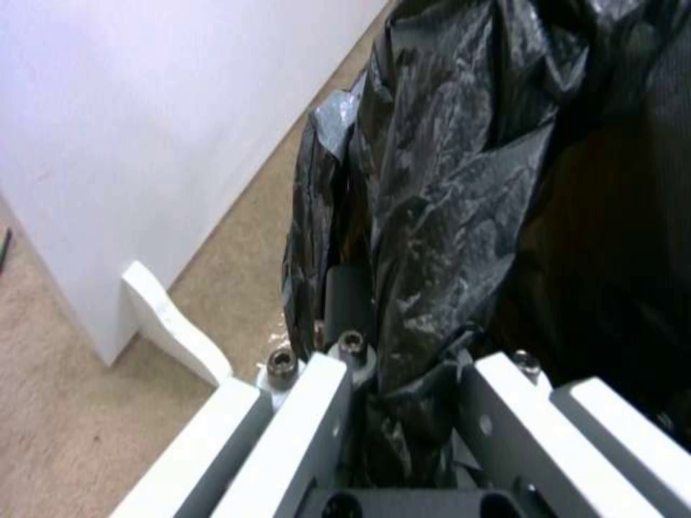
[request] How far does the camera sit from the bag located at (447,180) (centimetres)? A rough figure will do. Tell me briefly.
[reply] I'd say 9 cm.
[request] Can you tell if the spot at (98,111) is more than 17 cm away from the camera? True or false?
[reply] true
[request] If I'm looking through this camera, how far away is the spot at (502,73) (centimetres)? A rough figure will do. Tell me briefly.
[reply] Roughly 9 cm.
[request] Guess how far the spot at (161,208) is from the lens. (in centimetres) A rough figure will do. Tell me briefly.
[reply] I'd estimate 45 cm.
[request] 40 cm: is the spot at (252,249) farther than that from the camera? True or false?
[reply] true
